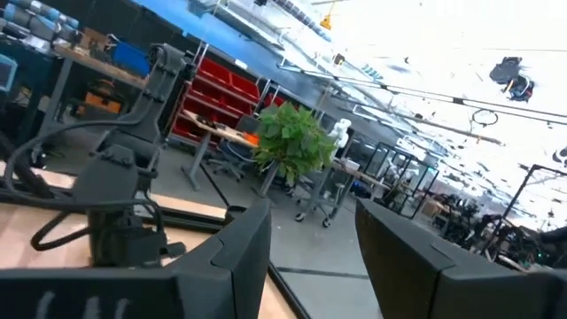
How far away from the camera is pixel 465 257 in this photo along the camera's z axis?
2.45 inches

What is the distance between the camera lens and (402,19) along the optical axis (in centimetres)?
370.7

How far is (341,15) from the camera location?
430.3 centimetres

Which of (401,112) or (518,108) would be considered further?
(401,112)

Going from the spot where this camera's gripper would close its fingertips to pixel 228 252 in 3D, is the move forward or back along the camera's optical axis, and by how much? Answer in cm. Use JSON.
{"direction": "back", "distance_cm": 4.4}

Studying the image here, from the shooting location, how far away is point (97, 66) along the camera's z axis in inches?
88.26

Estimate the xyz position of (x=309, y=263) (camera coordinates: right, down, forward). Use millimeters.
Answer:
(248, 1009, 2842)

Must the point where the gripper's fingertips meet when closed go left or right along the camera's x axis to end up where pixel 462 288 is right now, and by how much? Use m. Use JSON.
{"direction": "right", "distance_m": 0.021}

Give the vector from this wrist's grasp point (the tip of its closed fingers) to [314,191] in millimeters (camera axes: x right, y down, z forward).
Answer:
(421, 410, 3986)

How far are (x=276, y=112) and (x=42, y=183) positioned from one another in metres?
0.508

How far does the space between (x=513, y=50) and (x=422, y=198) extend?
2799 millimetres

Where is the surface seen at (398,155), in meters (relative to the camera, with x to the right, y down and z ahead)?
(2.176, -0.118, 5.498)

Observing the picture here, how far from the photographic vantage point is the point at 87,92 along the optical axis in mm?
3362

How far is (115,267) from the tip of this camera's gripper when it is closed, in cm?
34.9

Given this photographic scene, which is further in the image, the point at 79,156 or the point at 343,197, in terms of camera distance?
the point at 343,197

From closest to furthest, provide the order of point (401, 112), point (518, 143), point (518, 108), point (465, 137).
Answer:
point (518, 108)
point (518, 143)
point (465, 137)
point (401, 112)

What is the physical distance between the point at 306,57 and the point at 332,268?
3.826 meters

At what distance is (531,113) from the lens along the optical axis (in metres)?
3.717

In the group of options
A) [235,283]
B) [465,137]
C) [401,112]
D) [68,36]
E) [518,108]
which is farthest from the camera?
[401,112]

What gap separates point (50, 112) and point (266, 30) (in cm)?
355.3

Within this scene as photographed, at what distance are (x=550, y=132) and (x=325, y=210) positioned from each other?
3391 mm

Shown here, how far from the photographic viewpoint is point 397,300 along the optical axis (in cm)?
7.5

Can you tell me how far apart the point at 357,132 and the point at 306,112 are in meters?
5.249

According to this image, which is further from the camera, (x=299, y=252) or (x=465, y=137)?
(x=465, y=137)

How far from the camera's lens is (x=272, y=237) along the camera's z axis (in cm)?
303.7

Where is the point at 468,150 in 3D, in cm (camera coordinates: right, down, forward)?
(325.5, -20.3, 506.4)

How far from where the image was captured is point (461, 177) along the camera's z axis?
5.052 meters
